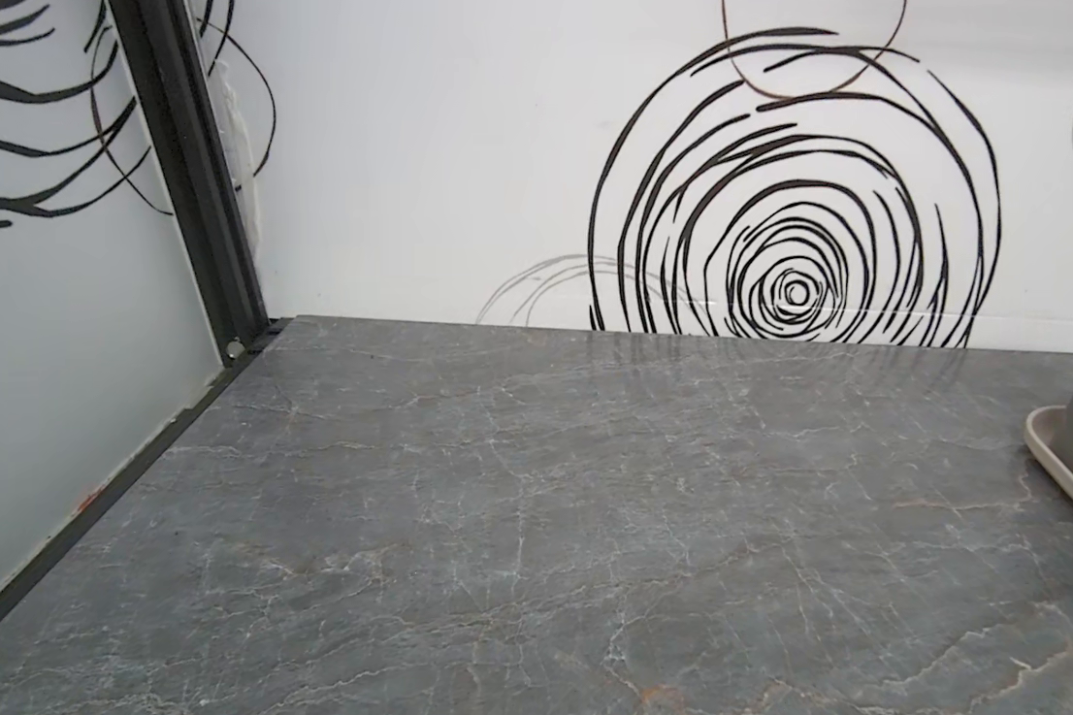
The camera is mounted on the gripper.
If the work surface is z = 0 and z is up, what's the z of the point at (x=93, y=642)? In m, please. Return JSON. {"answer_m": 0.000}
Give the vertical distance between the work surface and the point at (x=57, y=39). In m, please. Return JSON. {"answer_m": 0.172}
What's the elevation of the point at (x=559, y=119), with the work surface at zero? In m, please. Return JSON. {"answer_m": 0.125}
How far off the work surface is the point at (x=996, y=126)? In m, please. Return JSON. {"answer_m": 0.133}
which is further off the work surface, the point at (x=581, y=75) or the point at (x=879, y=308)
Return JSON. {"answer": "point at (x=581, y=75)"}
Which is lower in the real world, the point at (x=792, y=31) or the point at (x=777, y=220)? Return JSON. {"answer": "point at (x=777, y=220)"}
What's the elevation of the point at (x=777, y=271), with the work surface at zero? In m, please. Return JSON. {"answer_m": 0.028}
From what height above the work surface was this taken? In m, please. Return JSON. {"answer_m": 0.216}
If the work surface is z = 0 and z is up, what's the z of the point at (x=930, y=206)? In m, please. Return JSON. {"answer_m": 0.079}
